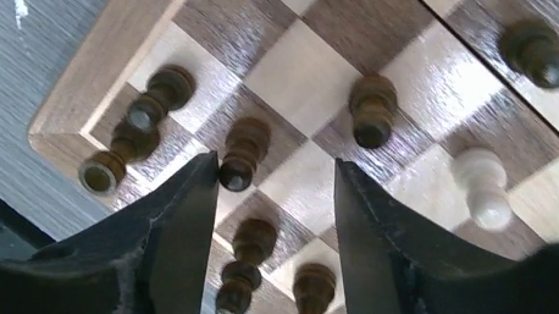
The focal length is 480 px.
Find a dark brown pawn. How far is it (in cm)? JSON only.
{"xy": [252, 246], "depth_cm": 17.6}
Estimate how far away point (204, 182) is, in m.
0.130
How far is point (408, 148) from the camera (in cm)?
16.0
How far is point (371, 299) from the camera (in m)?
0.089
